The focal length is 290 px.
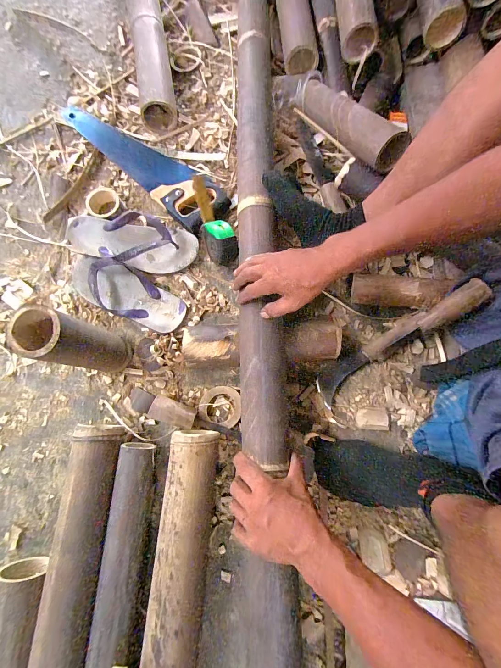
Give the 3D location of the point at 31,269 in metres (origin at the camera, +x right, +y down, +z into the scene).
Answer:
(-0.452, -0.132, 0.601)

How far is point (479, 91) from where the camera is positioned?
606mm

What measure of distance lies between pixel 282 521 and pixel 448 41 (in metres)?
0.866

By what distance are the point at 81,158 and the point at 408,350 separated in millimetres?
799

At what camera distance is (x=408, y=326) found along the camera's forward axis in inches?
20.10

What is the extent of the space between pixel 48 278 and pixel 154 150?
1.188 ft

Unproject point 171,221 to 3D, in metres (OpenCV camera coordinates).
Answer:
(-0.169, -0.240, 0.623)

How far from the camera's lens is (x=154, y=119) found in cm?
63.7

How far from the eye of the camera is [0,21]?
0.730 meters

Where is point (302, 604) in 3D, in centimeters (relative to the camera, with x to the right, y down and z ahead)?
(8.4, 43.8, 47.1)

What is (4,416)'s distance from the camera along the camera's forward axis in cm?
53.9

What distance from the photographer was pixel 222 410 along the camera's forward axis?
542 millimetres

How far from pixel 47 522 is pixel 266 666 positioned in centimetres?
41.9

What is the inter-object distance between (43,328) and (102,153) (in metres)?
0.461

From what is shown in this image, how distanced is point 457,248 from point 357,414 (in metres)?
0.304

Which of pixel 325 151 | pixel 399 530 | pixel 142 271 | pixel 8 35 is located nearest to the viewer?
pixel 399 530

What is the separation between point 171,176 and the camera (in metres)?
0.630

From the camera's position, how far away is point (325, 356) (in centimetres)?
51.9

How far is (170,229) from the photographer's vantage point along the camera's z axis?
1.984 ft

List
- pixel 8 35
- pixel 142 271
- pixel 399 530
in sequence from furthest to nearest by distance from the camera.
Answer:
pixel 8 35 → pixel 142 271 → pixel 399 530

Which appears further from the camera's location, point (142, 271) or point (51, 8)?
point (51, 8)

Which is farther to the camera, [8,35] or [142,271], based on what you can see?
[8,35]

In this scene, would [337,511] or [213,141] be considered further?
[213,141]
